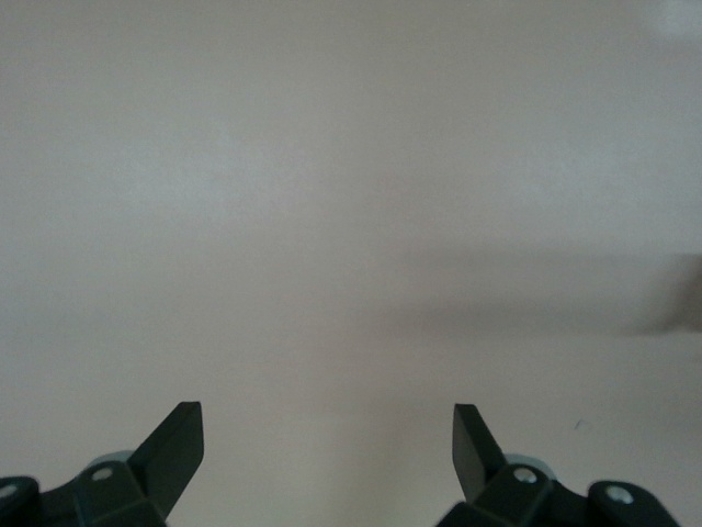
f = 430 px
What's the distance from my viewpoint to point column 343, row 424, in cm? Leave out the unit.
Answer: 64.6
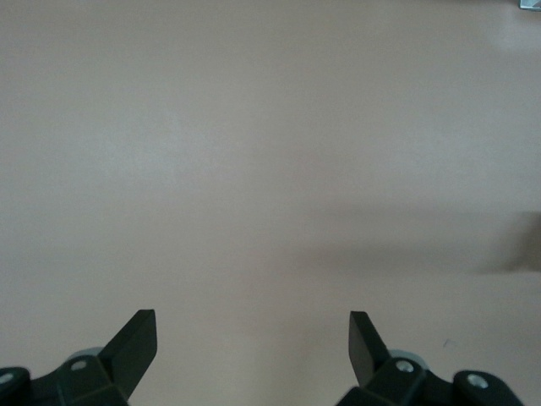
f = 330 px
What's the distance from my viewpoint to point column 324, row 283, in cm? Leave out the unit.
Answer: 63.6
